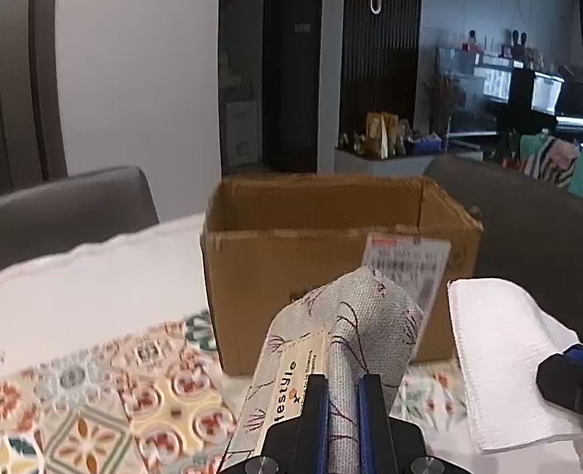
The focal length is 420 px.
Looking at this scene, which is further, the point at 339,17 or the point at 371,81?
the point at 371,81

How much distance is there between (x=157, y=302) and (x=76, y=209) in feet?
1.017

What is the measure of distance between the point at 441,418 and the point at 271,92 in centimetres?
356.0

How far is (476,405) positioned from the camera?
0.465 feet

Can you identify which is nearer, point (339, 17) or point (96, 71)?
point (96, 71)

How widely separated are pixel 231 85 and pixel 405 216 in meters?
3.657

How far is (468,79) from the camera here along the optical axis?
3.023m

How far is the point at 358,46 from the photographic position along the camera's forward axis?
2572 mm

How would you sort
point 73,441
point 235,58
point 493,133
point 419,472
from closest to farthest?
point 419,472 → point 73,441 → point 493,133 → point 235,58

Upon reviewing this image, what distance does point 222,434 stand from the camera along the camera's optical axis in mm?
324

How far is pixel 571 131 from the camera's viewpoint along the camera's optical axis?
3.291 meters

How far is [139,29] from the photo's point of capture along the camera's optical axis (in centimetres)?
126.9

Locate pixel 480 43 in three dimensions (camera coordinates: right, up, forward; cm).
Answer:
(153.2, 168.4, 303.7)

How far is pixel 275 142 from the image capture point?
3691 mm

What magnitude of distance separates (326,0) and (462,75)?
1.234 meters

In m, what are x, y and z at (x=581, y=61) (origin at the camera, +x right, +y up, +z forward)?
(3.139, 2.093, 3.604)

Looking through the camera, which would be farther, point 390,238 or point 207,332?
point 207,332

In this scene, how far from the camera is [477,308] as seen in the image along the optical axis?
0.166 m

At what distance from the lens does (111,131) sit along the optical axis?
136.1 centimetres

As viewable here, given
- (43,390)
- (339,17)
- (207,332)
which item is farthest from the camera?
(339,17)

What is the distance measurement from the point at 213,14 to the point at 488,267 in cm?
131.2

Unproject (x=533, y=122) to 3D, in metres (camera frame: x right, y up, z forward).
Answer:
(2.145, 1.101, 3.267)

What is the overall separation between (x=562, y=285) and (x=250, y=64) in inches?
145.38
